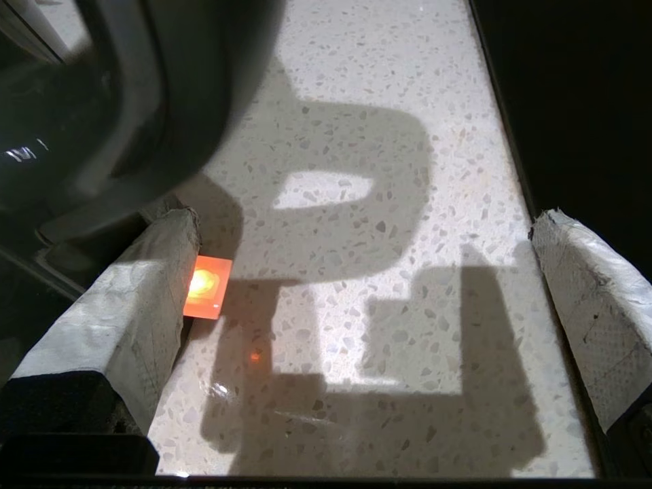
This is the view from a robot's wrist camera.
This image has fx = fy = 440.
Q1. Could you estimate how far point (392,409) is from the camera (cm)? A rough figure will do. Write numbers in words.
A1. thirteen centimetres

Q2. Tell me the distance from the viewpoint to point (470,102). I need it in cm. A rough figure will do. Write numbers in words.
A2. nineteen centimetres

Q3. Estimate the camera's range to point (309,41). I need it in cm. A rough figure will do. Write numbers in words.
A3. twenty-one centimetres

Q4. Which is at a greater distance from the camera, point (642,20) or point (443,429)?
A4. point (642,20)

